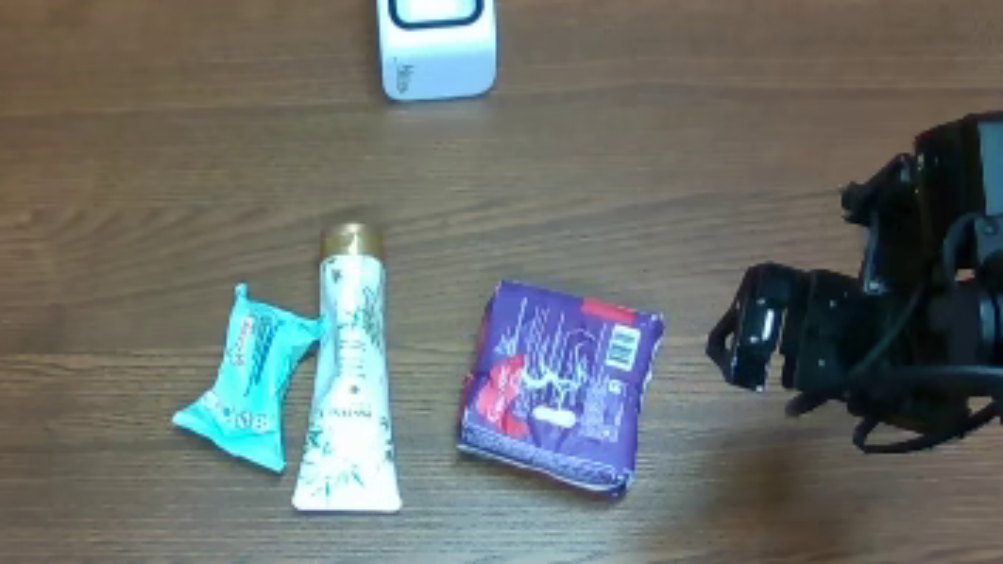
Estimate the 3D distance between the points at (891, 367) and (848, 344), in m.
0.033
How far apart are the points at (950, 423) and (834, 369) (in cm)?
7.5
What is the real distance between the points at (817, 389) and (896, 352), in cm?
5.0
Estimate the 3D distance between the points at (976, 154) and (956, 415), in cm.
17.2
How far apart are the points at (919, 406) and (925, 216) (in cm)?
12.3
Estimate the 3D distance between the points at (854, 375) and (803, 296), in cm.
4.8
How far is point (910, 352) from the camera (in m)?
0.635
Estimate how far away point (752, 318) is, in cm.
68.8
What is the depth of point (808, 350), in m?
0.672
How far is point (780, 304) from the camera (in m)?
0.693
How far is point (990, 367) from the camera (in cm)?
54.0
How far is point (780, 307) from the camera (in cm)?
69.3
